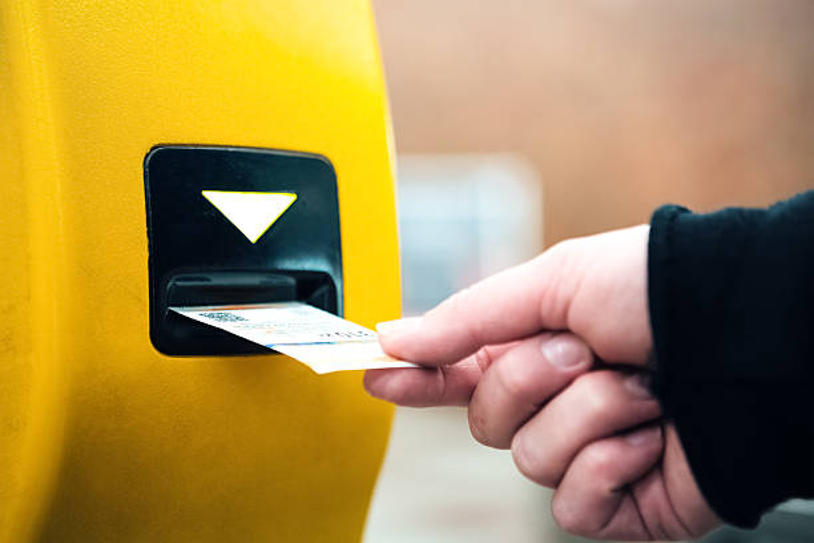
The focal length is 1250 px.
Measure the width of the ticket validator slot from the image. A rough figure will do.
0.07 m

Please report the distance between the lens and the paper ticket @ (301, 334). A rough figure will do.
0.36 m

